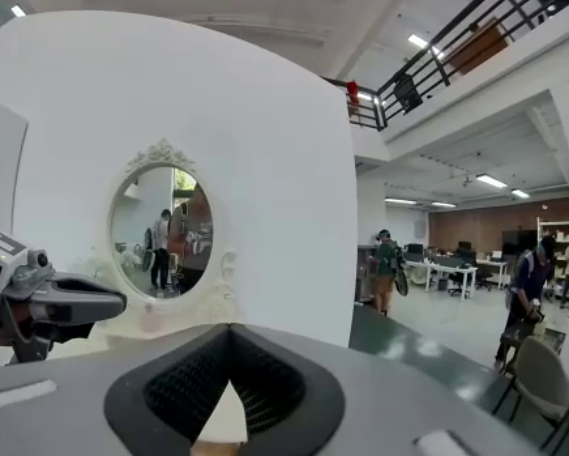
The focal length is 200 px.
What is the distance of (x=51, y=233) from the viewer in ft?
1.677

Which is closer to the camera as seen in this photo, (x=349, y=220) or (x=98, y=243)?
(x=98, y=243)

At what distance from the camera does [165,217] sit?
72.2 cm

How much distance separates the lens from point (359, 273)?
4065 mm

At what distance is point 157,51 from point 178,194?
2.705ft

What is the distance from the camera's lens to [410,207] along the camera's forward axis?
17.844 feet

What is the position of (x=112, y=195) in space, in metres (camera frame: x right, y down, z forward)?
(-0.702, -0.136, 0.610)

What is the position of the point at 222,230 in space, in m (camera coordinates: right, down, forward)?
(-0.241, 0.012, 0.745)

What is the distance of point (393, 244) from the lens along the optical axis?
12.855 ft

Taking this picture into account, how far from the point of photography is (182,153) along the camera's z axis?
2.282 feet

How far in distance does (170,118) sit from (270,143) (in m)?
0.474

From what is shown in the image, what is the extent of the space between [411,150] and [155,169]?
3.086 m

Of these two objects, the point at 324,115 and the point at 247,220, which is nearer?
the point at 247,220

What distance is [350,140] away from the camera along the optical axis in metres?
1.001

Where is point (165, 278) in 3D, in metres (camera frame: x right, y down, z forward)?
(-0.498, 0.226, 0.721)

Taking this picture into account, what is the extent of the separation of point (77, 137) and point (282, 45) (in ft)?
17.778

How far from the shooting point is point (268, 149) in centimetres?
84.5

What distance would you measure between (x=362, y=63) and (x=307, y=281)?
5.211m

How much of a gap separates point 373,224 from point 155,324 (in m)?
4.515

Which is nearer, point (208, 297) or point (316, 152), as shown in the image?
point (208, 297)

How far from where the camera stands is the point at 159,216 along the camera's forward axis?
2.347 ft
